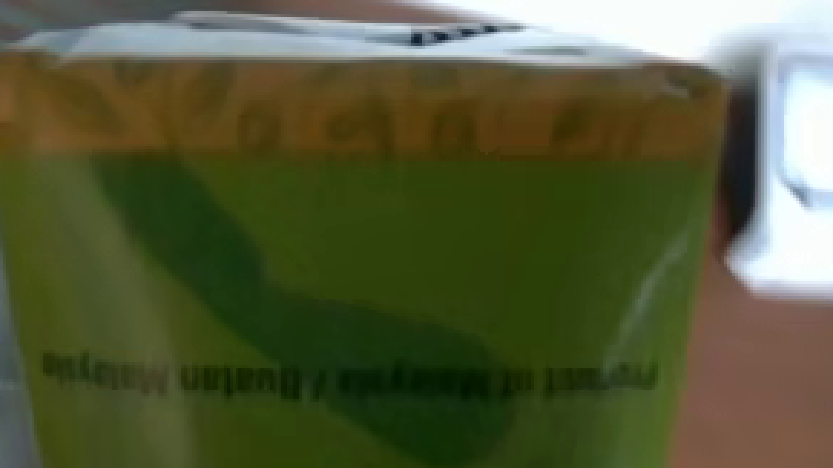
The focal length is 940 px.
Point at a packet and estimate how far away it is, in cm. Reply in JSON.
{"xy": [354, 222], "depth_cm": 5.5}
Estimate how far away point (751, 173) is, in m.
0.563
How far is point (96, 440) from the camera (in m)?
0.062
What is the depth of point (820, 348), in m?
0.571
